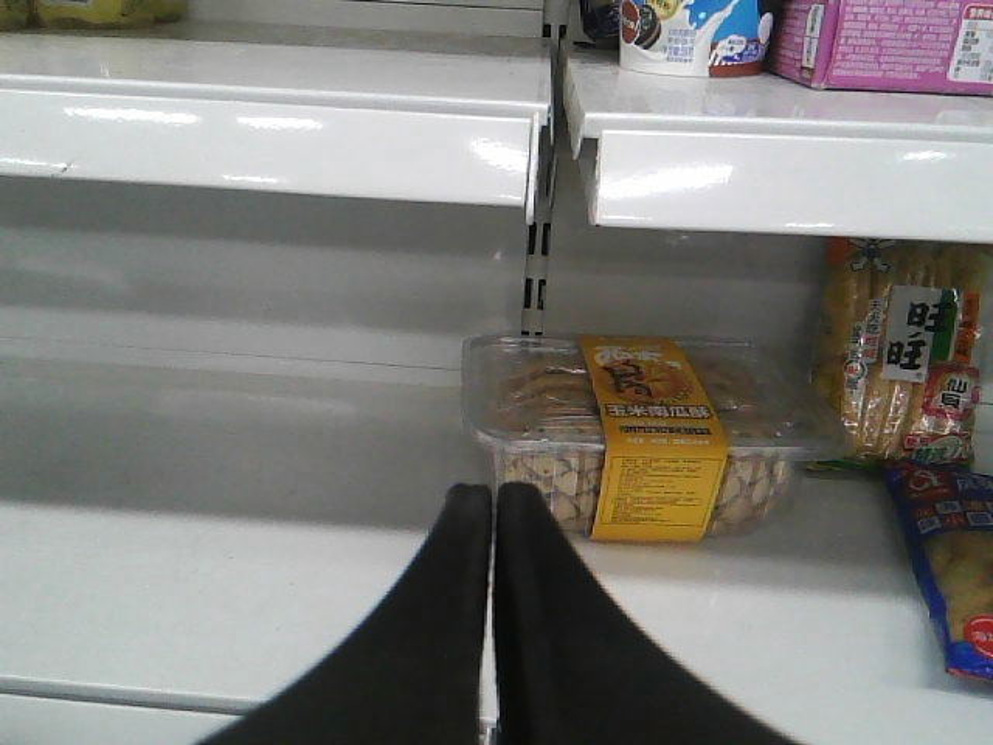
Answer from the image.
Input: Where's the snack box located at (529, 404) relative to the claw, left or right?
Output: Pretty sure it's right.
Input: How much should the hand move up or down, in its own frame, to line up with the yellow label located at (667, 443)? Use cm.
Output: Shift 14.6 centimetres down.
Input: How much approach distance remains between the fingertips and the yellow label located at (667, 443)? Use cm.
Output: 30.0 centimetres more.
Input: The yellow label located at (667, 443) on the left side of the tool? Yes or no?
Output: No.
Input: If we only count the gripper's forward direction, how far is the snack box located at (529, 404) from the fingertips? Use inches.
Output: 13.8 inches from the fingertips.
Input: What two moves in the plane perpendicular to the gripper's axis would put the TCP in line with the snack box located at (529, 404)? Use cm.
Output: It's 2.7 centimetres right and 14.4 centimetres down.
